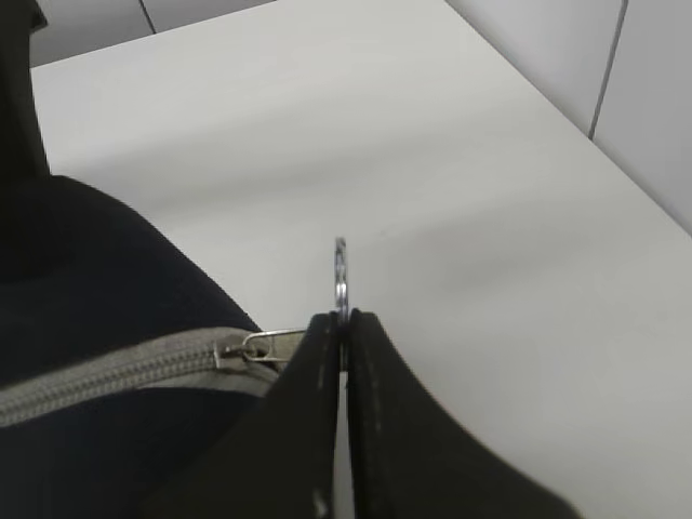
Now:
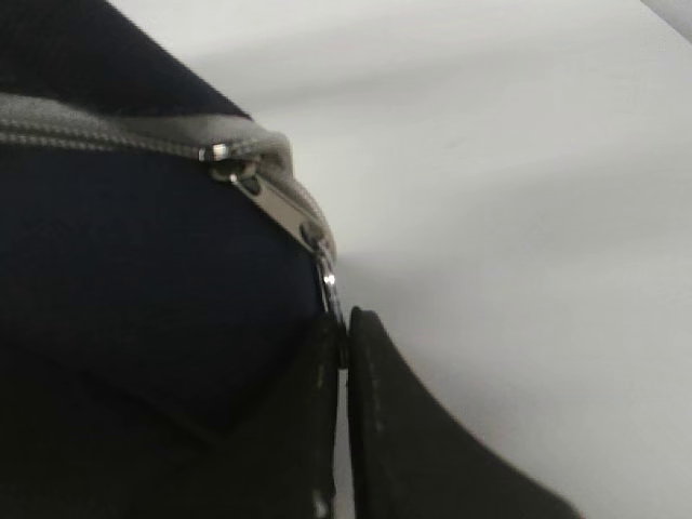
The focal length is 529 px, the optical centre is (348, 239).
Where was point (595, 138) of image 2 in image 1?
[505, 220]
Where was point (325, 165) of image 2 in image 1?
[274, 259]
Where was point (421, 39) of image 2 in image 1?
[348, 124]
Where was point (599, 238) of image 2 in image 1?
[516, 316]
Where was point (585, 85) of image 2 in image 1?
[493, 168]
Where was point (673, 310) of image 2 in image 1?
[579, 380]
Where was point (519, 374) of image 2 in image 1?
hidden
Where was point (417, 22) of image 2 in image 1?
[344, 106]
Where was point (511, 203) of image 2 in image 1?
[441, 287]
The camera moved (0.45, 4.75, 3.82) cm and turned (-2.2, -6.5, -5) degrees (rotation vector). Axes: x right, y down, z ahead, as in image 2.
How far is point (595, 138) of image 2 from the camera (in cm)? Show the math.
Same point in image 1: (505, 220)
Lens distortion: small
Corrected for the turn = (505, 220) rotated by (2.2, 6.5, 5) degrees = (575, 215)
Disparity in y = 215 - 138 = 77 px
Pixels from centre = 215 - 239 = -24 px
Depth = (focal length * move down - pixels from centre * move ahead) / disparity = (529 * 4.75 - (-24) * 3.82) / 77 = (2512.75 - (-91.68)) / 77 = 2604.43 / 77 = 33.8 cm
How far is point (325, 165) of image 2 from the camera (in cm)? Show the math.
Same point in image 1: (274, 259)
Lens distortion: small
Corrected for the turn = (274, 259) rotated by (2.2, 6.5, 5) degrees = (334, 235)
Disparity in y = 235 - 165 = 70 px
Pixels from centre = 235 - 239 = -4 px
Depth = (focal length * move down - pixels from centre * move ahead) / disparity = (529 * 4.75 - (-4) * 3.82) / 70 = (2512.75 - (-15.28)) / 70 = 2528.03 / 70 = 36.1 cm
